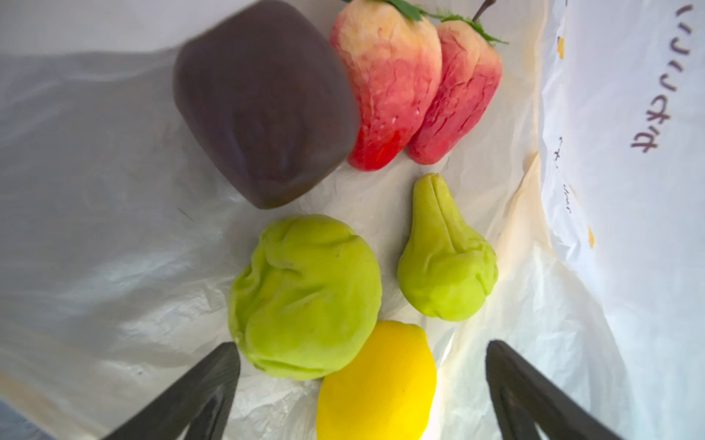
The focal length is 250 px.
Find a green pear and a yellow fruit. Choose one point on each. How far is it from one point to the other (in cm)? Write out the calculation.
Green pear: pixel (446, 271), depth ≈ 14.6 cm
Yellow fruit: pixel (375, 398), depth ≈ 13.0 cm
Offset across the image ≈ 7.3 cm
Depth offset = 14.6 − 13.0 = 1.6 cm
Total distance = √(offset across the image² + depth offset²) = √(7.3² + 1.6²) = 7.5 cm
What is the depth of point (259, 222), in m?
0.122
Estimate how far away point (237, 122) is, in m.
0.072
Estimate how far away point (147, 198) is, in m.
0.098
